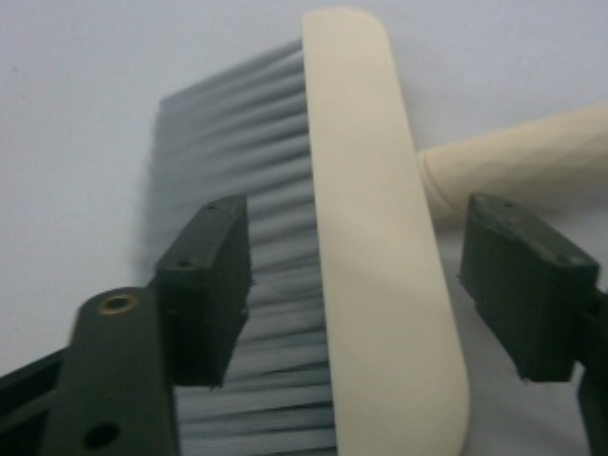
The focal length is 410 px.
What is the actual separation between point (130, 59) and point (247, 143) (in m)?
0.10

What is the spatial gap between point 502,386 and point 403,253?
46 millimetres

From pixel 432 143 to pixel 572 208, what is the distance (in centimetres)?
5.0

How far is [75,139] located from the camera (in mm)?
196

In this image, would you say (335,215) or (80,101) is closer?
(335,215)

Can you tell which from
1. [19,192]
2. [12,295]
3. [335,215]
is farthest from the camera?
[19,192]

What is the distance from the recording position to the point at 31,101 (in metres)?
0.22

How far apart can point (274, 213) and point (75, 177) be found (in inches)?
4.07

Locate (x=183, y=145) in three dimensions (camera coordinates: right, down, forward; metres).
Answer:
(-0.049, -0.034, 0.171)

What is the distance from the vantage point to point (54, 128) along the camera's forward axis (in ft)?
0.67

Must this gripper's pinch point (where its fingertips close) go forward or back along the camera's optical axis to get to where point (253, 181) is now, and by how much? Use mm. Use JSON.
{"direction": "forward", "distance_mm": 33}

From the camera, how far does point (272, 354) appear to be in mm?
105

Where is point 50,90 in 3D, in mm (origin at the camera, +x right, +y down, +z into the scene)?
(-131, -71, 220)

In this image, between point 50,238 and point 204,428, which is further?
point 50,238

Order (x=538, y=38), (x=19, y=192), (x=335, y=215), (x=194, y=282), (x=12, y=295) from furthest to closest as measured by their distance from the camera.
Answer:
1. (x=19, y=192)
2. (x=12, y=295)
3. (x=538, y=38)
4. (x=335, y=215)
5. (x=194, y=282)

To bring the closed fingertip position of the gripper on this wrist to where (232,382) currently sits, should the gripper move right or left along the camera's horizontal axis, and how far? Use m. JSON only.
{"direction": "left", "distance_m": 0.033}

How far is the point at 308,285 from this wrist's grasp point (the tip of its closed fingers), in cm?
1.7

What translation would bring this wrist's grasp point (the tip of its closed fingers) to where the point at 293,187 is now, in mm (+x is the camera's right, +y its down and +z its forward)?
(-19, -20, 23)

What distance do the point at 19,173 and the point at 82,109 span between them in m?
0.04

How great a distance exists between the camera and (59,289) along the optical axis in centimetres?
15.7

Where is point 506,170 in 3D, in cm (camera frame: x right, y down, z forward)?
(4.9, -1.4, 9.7)

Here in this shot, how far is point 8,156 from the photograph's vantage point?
8.07 inches

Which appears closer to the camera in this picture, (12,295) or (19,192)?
(12,295)

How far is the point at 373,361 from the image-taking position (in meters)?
0.08

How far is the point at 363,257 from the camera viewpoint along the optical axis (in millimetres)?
86

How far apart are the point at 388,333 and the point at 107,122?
17.2 cm

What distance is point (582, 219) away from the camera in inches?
4.01
